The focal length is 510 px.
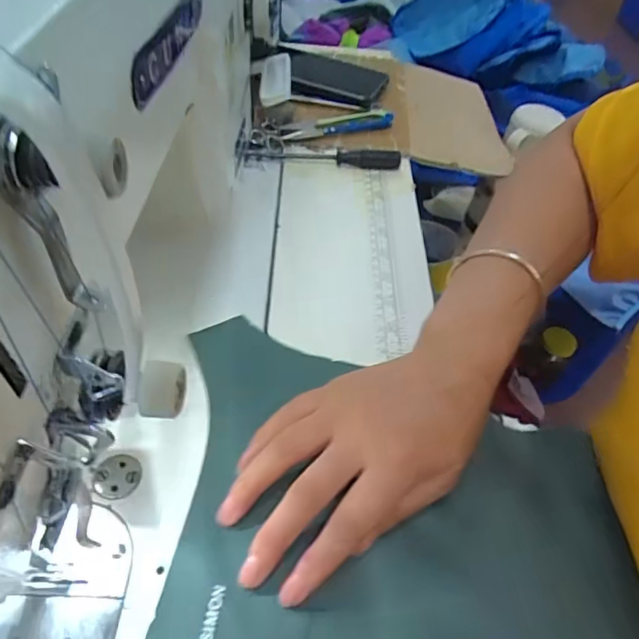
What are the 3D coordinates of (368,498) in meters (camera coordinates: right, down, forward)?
(0.023, 0.086, 0.242)

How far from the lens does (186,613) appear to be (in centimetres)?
24.1

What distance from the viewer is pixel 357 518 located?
0.241 metres

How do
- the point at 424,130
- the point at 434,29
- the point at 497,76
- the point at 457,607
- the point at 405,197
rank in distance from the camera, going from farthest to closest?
1. the point at 434,29
2. the point at 497,76
3. the point at 424,130
4. the point at 405,197
5. the point at 457,607

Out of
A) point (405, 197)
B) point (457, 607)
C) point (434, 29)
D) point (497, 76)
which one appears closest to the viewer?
point (457, 607)

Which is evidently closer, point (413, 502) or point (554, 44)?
point (413, 502)

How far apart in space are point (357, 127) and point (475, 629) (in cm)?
43.9

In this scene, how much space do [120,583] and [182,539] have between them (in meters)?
0.033

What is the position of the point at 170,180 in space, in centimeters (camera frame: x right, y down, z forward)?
(-11.1, -10.4, 37.7)

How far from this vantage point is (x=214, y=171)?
1.306 ft

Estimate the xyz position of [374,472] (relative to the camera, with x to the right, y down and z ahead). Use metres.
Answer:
(0.027, 0.075, 0.247)

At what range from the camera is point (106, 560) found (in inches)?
9.83

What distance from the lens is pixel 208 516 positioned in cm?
26.8

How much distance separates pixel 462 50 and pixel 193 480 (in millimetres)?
906

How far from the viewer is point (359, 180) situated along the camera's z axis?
0.471 m

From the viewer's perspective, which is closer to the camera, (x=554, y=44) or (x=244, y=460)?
(x=244, y=460)

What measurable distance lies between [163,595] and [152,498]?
4.8 centimetres

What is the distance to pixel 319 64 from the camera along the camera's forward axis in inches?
22.61

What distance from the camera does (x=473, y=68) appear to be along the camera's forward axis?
880 mm

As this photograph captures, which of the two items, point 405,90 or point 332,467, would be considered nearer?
point 332,467

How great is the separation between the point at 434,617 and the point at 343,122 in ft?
1.442

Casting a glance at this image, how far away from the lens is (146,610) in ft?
0.778

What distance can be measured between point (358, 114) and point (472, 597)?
1.445 ft
